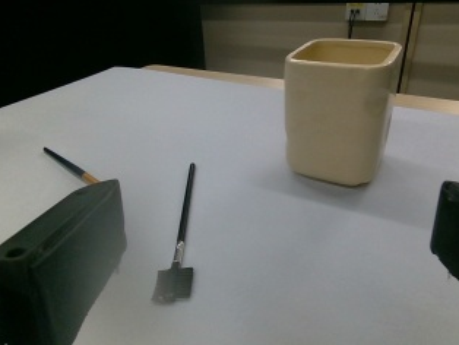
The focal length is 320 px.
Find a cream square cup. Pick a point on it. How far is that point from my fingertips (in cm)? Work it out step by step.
Where the fingertips would meet: at (272, 187), depth ≈ 11.2 cm
Cream square cup: at (339, 110), depth ≈ 24.4 cm
Forward = object depth − fingertip depth = 24.4 − 11.2 = 13.2 cm
Right of the fingertips ≈ 6.2 cm
Down from the fingertips ≈ -5.1 cm
Straight-line distance = √(forward² + right² + down²) = √(13.2² + 6.2² + (-5.1)²) = 15.4 cm
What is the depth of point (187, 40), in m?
1.435
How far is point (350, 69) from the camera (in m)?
0.226
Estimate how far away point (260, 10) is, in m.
1.588
